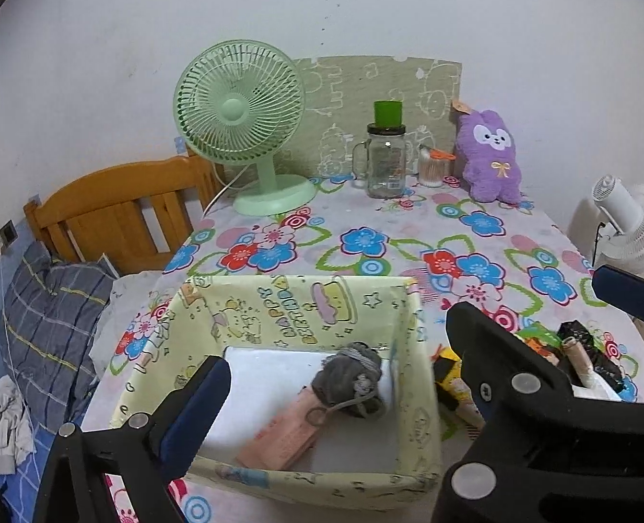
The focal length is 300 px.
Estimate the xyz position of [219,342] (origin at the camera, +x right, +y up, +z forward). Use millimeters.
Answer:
(-102, -78, 272)

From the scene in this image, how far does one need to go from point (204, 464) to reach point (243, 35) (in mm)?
713

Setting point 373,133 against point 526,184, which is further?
point 526,184

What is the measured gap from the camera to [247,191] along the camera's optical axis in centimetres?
60.0

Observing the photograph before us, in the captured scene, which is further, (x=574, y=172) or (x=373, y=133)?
(x=574, y=172)

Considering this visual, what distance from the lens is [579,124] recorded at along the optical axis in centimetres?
49.7

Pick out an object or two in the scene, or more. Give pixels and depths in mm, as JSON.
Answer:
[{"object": "pale yellow cartoon-print fabric box", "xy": [298, 309], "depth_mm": 242}, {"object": "flat pink folded cloth", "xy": [281, 439], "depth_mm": 196}]

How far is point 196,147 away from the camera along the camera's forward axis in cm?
44.5

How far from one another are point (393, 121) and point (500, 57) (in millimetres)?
345

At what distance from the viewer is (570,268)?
13.34 inches

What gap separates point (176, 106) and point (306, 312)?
0.404m

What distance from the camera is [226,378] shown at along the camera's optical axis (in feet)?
0.350

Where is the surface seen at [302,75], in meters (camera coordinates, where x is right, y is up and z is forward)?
(-0.050, 0.403, 0.548)

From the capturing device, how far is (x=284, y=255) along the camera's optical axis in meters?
0.431

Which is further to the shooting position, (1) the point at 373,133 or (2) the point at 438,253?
(1) the point at 373,133

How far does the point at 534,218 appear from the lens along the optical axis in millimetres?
465

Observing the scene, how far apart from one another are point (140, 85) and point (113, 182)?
0.282 meters

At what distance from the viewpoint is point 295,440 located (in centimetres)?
19.4
